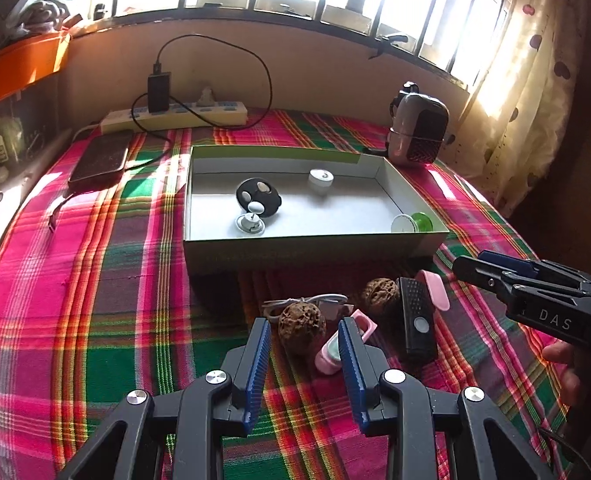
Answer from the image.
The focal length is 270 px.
What's the depth to the spot at (x=283, y=144)? (Unit: millimetres) Answer in JSON.
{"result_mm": 385}
Let me know the depth of the spot at (x=75, y=204). (Unit: millimetres) Answer in JSON.
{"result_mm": 212}
Which one is closer to the lens, the spot at (x=324, y=277) or the walnut at (x=302, y=325), in this image? Answer in JSON.
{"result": "walnut at (x=302, y=325)"}
The spot at (x=252, y=118) vs the plaid worktop at (x=85, y=309): is the first one nearer the camera? Answer in JSON.
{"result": false}
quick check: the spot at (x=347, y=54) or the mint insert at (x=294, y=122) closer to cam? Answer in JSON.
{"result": null}
